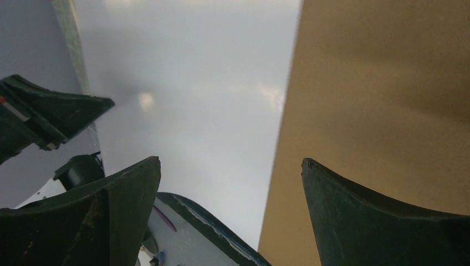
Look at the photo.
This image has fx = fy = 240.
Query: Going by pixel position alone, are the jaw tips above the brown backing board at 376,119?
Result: No.
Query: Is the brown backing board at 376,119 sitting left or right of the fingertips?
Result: To grasp the brown backing board at 376,119, the jaws have to slide right.
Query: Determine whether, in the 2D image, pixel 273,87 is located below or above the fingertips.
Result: Pixel 273,87 appears above the fingertips in the 2D image.
